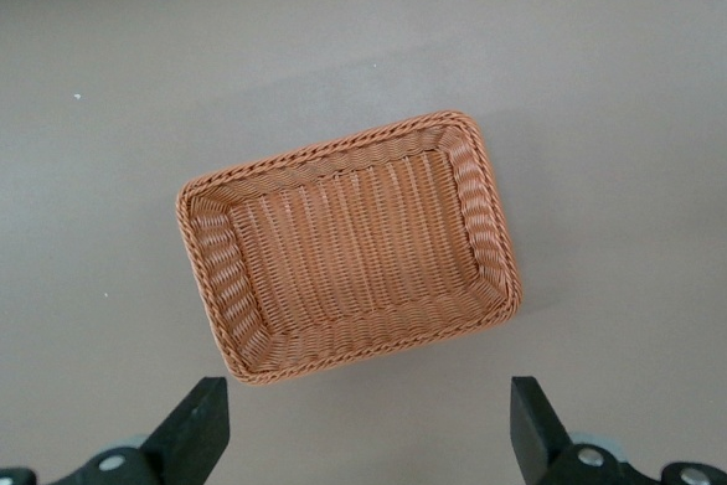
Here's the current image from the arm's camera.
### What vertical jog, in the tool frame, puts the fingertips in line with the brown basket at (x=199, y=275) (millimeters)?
down by 46

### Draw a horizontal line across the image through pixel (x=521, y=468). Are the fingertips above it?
yes

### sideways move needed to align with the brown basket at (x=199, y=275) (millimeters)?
left by 212

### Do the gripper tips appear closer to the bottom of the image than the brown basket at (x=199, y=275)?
yes

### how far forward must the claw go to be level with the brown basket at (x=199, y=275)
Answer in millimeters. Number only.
359

